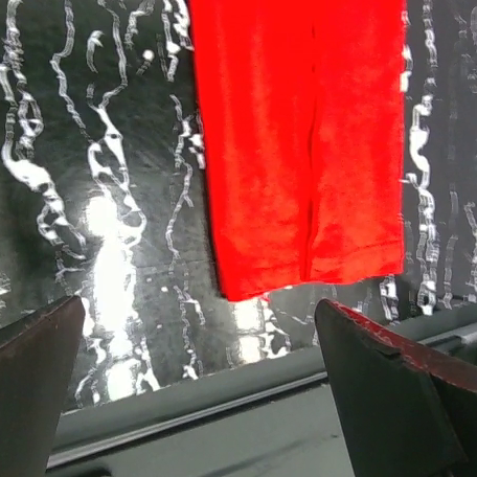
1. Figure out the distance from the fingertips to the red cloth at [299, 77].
0.274m
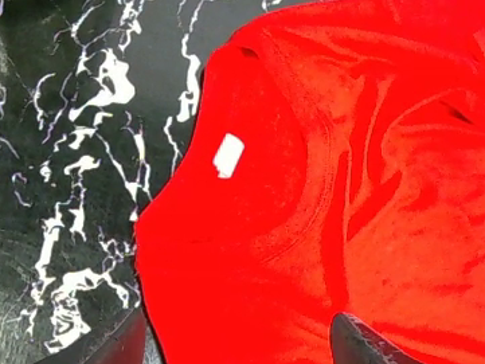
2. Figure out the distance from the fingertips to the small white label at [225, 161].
0.241m
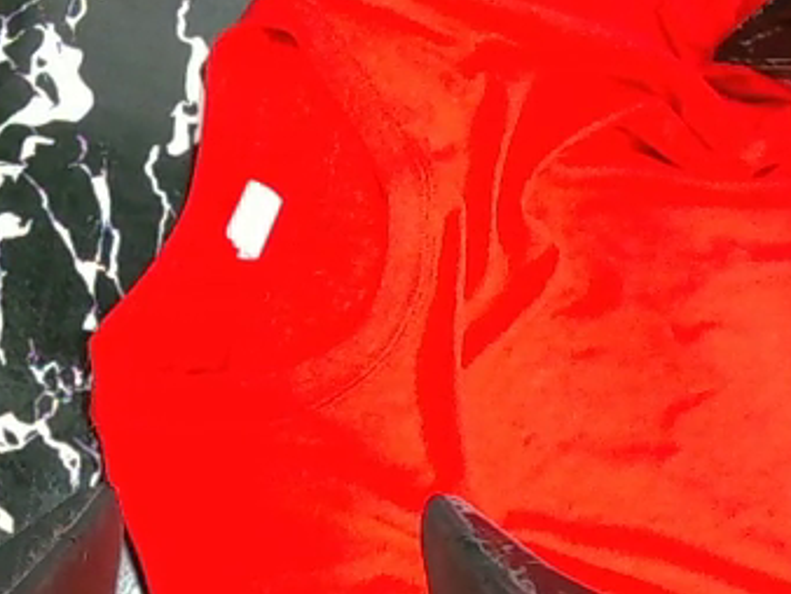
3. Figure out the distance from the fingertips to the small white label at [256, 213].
0.241m
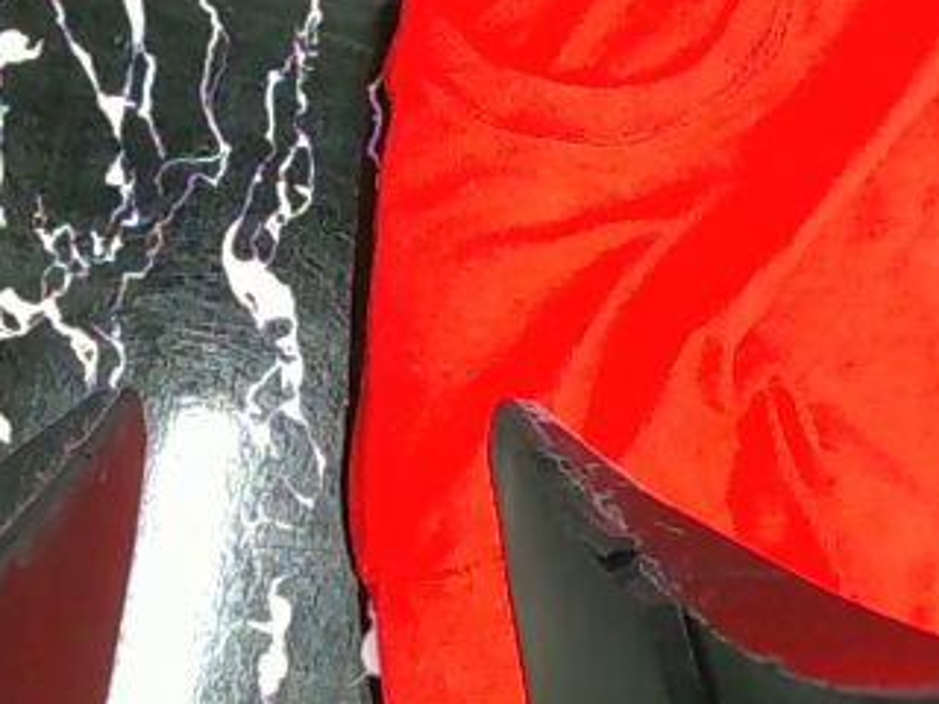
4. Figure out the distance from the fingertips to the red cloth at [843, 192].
0.325m
